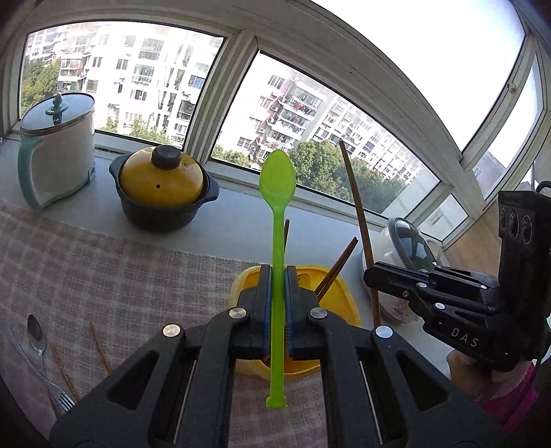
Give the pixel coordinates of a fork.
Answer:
(63, 399)

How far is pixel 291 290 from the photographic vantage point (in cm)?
9.4

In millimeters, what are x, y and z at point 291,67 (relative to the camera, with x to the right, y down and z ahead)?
(32, -310, 358)

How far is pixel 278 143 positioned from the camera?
1.646 ft

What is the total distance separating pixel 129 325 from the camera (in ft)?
0.665

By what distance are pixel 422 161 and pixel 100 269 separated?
89.4cm

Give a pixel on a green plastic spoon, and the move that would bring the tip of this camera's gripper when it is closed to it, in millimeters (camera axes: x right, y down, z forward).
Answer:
[277, 192], offset (1, -51, 5)

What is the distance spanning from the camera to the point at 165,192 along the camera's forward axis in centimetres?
27.6

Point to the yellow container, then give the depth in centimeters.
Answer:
(348,306), 23.0 centimeters

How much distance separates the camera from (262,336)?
7.1cm

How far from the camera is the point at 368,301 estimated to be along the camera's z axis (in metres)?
0.457

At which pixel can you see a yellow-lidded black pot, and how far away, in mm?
(161, 187), 273 mm

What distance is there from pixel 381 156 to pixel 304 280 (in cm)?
50.6

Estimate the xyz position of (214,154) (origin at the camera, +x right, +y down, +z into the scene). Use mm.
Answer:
(-151, -155, 491)

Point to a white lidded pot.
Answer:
(57, 148)

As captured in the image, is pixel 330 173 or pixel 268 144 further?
pixel 330 173

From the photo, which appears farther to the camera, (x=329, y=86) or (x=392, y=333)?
(x=329, y=86)

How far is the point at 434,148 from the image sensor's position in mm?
493

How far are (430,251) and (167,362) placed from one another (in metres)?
0.557

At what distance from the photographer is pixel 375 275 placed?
0.147 meters

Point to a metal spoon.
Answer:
(35, 334)

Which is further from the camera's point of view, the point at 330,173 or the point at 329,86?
the point at 330,173

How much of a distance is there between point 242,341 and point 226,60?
1.359 feet
